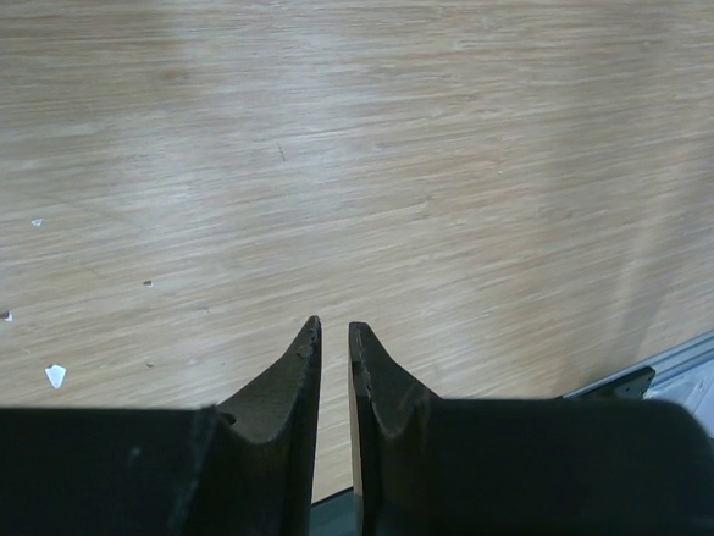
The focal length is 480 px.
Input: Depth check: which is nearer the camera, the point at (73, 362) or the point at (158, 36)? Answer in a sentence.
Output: In the depth comparison of the point at (73, 362) and the point at (158, 36), the closer one is the point at (158, 36).
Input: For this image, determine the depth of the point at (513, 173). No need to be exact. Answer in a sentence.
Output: Seen from the camera, the point at (513, 173) lies at a depth of 13 inches.
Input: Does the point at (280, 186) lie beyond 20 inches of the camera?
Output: No.
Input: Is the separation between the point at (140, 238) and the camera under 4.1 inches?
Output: No.
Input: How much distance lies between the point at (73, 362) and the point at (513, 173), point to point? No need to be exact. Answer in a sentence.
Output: A string stretched from the point at (73, 362) to the point at (513, 173) would measure 12 inches.
